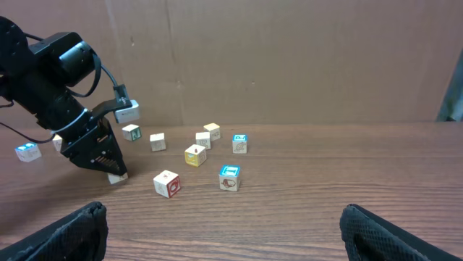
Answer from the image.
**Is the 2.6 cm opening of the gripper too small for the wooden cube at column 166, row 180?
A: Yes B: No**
A

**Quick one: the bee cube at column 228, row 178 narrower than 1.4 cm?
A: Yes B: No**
B

